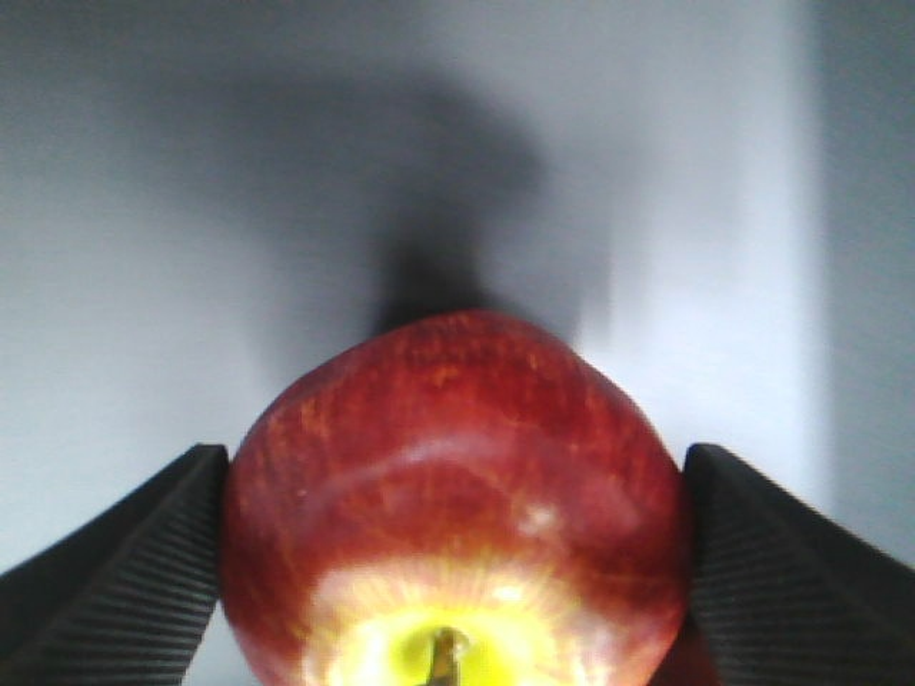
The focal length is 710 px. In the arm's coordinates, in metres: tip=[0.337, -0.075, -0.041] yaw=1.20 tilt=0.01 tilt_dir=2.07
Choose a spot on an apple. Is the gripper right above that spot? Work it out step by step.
Apple: pixel (455, 510)
Spot straight below the gripper: (457, 497)
Gap right in the picture ≈ 0.000 m
Gap up in the picture ≈ 0.015 m
Picture right, in the arm's axes = (cos(yaw), sin(yaw)) = (cos(1.20), sin(1.20)) = (0.362, 0.932)
Picture up, in the arm's axes = (-sin(yaw), cos(yaw)) = (-0.932, 0.362)
Move = gap right * picture right + gap up * picture up = 0.000 * (0.362, 0.932) + 0.015 * (-0.932, 0.362) = (-0.014, 0.005) m
Goal = tip + move = (0.337, -0.075) + (-0.014, 0.005) = (0.323, -0.070) m
Length of the move = sqrt((-0.014)^2 + 0.005^2) = 0.015 m
Lined up (within 0.02 m)? 0.015 < 0.02, so yes
